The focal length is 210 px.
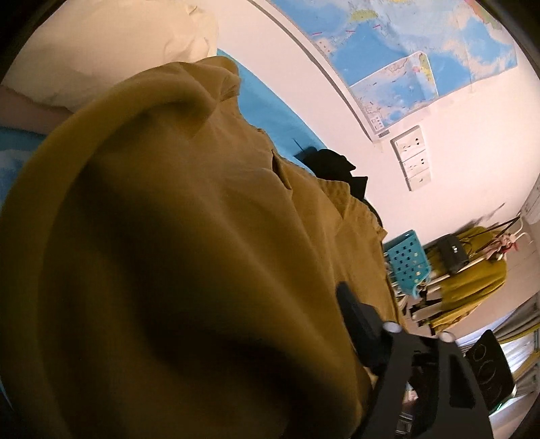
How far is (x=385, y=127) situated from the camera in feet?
1.17

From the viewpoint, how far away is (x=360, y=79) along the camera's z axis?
26.5 centimetres

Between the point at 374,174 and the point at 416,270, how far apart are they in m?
0.53

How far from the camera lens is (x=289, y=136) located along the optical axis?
1.168 ft

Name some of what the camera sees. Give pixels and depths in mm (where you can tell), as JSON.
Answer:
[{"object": "cloth", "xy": [186, 253], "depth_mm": 50}, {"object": "clothes rack", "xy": [473, 280]}, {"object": "teal basket", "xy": [405, 260], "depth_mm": 777}, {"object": "black garment", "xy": [334, 165], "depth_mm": 355}, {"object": "cream pillow", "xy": [118, 51]}]

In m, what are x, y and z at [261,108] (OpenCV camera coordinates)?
(-0.016, -0.204, 0.300)

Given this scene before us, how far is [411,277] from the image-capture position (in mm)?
733

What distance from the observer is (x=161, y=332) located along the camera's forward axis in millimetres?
46

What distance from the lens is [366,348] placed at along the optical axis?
0.07 metres

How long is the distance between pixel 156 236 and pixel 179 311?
21mm

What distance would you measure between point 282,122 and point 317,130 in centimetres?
8.4

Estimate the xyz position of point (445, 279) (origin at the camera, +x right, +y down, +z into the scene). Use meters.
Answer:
(0.963, 0.265, 0.823)

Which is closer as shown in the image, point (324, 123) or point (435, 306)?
point (324, 123)

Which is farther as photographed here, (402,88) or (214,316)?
(402,88)

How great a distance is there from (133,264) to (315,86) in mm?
371

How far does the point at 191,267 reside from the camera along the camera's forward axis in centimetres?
4.9

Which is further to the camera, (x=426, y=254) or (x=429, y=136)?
(x=426, y=254)

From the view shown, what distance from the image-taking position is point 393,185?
0.53 meters
